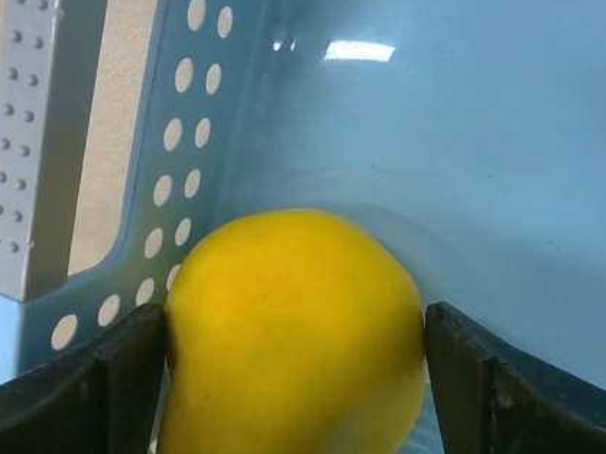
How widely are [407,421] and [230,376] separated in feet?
0.178

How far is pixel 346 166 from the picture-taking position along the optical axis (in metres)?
0.170

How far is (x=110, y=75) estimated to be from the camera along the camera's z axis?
186mm

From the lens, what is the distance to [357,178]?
0.170 metres

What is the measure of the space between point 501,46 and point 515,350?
0.087 meters

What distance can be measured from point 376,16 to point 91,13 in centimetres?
8.5

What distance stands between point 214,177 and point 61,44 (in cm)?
7.3

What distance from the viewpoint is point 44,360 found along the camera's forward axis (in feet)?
0.393

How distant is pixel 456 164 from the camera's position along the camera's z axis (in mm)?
162

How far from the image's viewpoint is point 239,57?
158 mm

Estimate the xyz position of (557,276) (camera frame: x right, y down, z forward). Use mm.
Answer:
(73, 14, 162)

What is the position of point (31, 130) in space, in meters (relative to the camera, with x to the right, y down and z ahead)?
(-0.048, -0.017, 0.100)

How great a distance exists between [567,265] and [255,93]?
103 mm

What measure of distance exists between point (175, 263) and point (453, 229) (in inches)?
3.18

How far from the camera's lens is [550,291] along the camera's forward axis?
0.163 metres

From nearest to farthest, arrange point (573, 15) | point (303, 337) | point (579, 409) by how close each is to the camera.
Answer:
point (579, 409)
point (303, 337)
point (573, 15)

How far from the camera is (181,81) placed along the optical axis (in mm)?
134

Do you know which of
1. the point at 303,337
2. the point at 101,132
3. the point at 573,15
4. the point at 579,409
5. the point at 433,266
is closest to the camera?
the point at 579,409

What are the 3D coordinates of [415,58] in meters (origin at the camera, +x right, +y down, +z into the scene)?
(0.031, -0.046, 0.159)

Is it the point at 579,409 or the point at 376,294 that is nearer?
the point at 579,409

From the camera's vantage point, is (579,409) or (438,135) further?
(438,135)

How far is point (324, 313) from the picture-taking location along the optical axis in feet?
0.412
